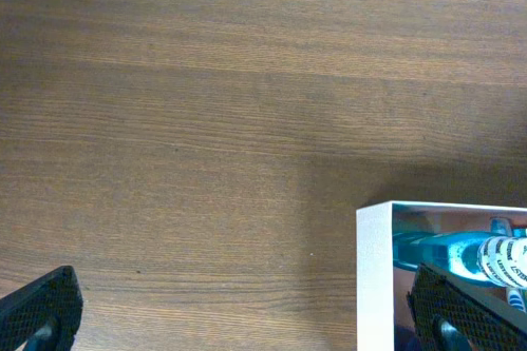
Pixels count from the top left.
Input: What's the sideways correction so the jaws line up with the bottle at (495, 260)?
1. left: 16.3 centimetres 2. right: 16.3 centimetres
Output: 2
Input: Advance the TCP 20 centimetres along its approach direction: would it remain short of the bottle at (495, 260)?
1. No 2. Yes
Output: 1
